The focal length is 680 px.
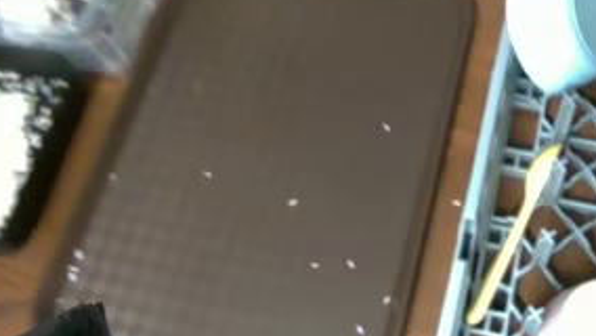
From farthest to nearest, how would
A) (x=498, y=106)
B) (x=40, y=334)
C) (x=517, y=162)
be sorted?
(x=517, y=162), (x=498, y=106), (x=40, y=334)

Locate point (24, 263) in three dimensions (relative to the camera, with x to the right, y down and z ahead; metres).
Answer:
(-0.227, 0.079, 0.644)

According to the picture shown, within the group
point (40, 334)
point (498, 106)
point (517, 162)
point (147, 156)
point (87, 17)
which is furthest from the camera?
point (147, 156)

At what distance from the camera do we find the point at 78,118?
67.9cm

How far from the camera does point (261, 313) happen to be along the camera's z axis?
0.574 m

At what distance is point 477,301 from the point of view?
501mm

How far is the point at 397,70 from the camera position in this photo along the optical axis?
619 millimetres

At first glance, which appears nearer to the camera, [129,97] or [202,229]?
[202,229]

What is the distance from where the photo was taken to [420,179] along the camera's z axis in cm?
57.7

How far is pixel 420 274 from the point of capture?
0.551 metres

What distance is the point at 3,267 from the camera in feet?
2.123

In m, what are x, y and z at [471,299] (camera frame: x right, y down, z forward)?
(0.134, 0.101, 0.518)

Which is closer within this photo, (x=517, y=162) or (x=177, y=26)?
(x=517, y=162)

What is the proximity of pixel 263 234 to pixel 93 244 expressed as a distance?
0.484 ft

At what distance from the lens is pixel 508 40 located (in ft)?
1.631

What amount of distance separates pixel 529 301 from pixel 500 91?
0.547 feet

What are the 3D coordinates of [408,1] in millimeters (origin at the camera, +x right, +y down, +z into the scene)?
(106, -161, 642)

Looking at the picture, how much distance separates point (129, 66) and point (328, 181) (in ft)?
0.754

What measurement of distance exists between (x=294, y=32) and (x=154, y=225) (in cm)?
21.6

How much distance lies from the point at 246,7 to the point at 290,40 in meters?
0.063

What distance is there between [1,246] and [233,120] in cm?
21.5

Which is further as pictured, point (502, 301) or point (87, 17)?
point (87, 17)

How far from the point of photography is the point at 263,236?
0.596 metres
